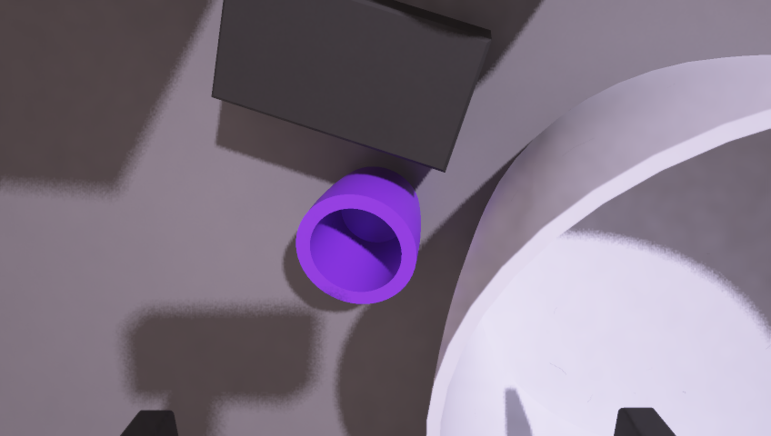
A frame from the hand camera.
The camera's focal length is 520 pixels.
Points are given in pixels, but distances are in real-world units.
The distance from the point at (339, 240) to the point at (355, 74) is 5.4 cm.
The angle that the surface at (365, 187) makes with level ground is 88°.
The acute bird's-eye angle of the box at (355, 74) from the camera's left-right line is 16°.
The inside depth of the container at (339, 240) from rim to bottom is 2.6 cm.
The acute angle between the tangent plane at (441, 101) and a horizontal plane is 0°.
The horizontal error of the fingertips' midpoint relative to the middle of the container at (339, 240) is 3.1 cm.
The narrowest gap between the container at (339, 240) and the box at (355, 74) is 1.1 cm.
